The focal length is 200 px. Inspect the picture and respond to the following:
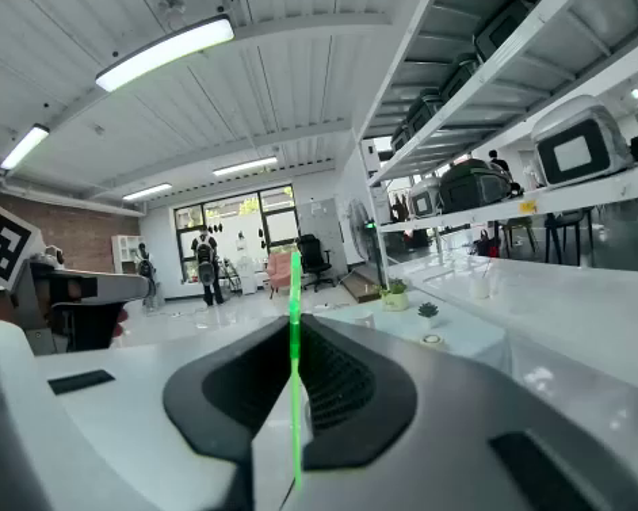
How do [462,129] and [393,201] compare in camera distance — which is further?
[393,201]

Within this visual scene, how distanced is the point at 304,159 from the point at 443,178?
413.6 centimetres

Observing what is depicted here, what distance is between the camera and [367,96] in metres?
2.156

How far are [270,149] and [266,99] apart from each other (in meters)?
1.572

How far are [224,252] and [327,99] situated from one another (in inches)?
161.33

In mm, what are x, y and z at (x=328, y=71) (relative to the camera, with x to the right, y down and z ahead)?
(159, -2153, 1823)

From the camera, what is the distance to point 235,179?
470.9 centimetres

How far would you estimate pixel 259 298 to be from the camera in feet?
13.879

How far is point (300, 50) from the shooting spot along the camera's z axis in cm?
144.2

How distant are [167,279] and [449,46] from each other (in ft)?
20.872

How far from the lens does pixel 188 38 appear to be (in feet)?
2.465

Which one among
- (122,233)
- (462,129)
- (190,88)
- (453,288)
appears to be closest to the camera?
(462,129)

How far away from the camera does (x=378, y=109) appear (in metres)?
1.223

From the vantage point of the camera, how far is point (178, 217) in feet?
15.064

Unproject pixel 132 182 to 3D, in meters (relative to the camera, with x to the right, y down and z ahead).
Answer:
(-3.660, -1.279, 2.896)

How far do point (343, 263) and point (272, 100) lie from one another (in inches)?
141.65

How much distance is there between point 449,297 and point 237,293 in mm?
4688

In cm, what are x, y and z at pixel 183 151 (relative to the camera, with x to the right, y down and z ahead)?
(-235.9, -174.0, 279.3)

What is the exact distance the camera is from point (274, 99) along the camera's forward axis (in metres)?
2.172

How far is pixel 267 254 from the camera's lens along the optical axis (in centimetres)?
491.7

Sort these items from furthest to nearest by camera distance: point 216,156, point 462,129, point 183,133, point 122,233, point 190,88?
1. point 122,233
2. point 216,156
3. point 183,133
4. point 190,88
5. point 462,129

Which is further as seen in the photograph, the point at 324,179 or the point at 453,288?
the point at 324,179

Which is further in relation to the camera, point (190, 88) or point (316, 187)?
point (316, 187)
